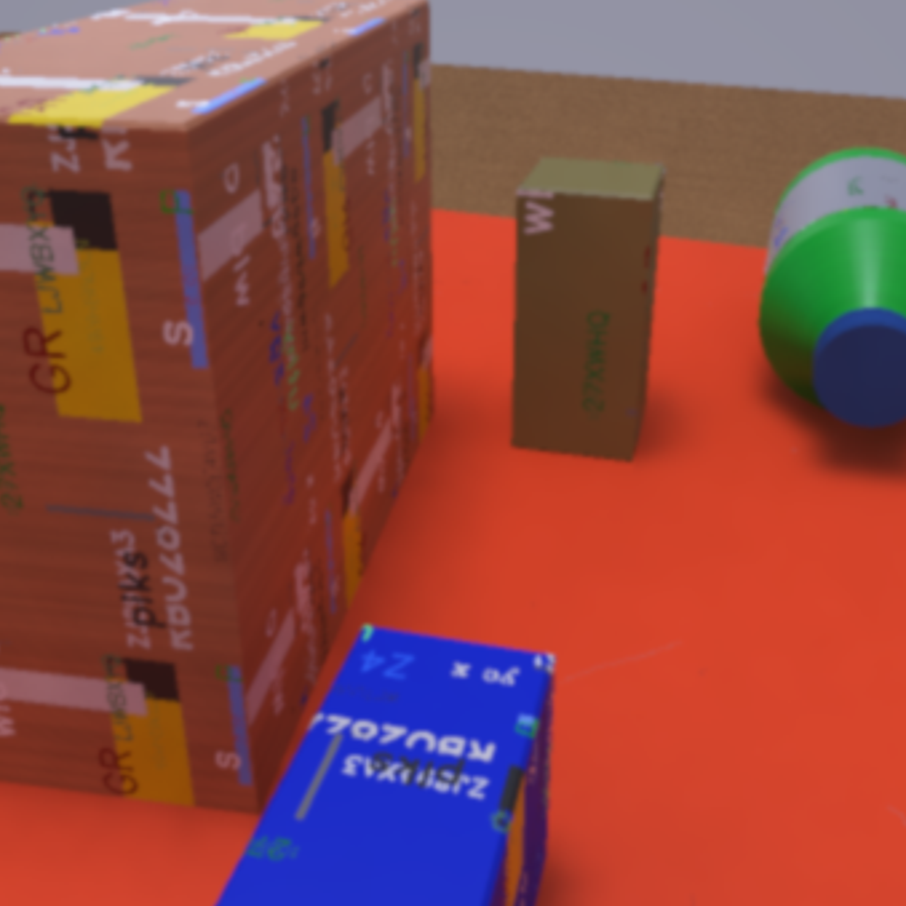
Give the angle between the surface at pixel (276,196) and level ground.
approx. 90°
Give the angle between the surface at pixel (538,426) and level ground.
approx. 90°
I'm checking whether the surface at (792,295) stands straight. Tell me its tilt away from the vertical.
approx. 18°
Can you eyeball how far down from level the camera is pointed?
approx. 29°
